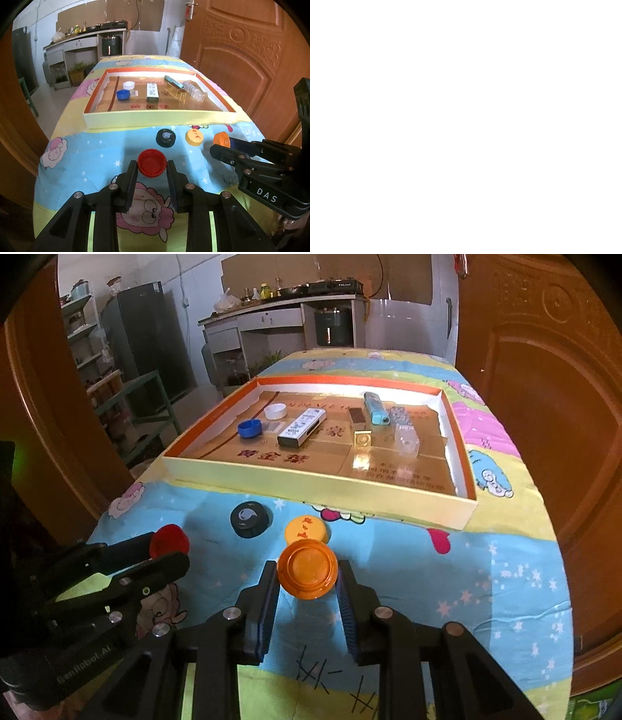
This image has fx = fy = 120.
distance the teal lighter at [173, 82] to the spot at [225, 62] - 467 millimeters
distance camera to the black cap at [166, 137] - 177 millimeters
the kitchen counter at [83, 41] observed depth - 961 millimeters
